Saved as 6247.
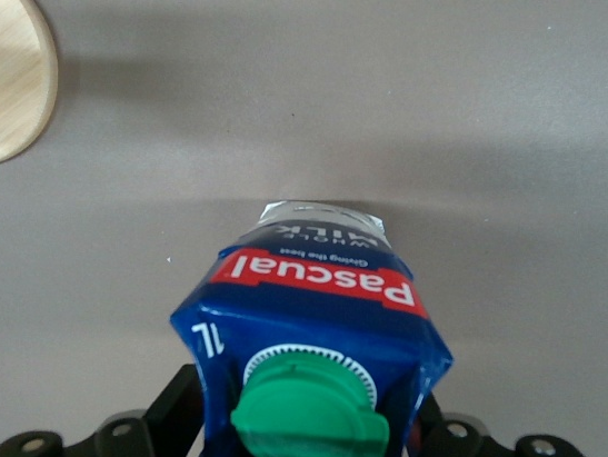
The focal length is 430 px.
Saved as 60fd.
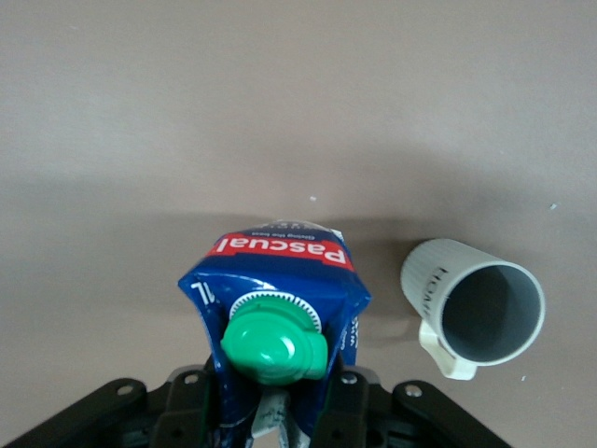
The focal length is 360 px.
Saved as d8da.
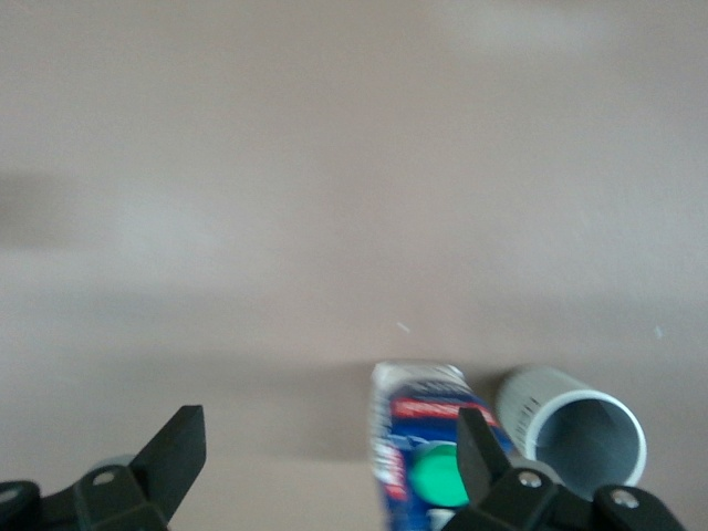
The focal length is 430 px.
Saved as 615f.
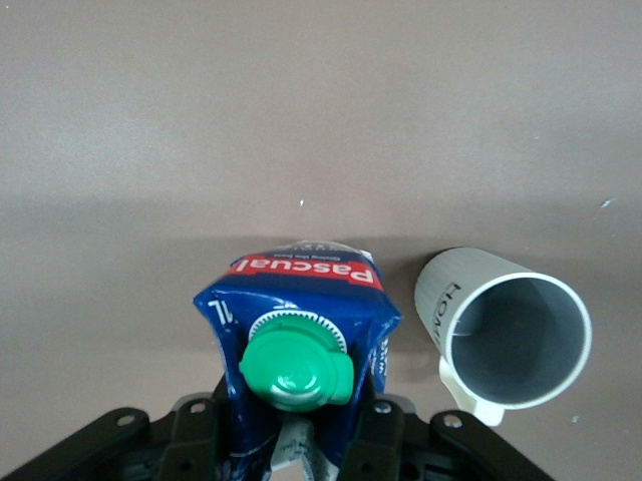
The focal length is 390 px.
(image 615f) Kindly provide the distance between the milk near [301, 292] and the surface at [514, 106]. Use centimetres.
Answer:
25.1 cm
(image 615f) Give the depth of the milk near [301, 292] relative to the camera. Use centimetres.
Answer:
11.9 cm
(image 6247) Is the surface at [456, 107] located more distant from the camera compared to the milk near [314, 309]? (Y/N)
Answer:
Y
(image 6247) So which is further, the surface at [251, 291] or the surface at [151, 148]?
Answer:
the surface at [151, 148]
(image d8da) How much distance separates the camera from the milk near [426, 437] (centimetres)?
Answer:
25.1 cm
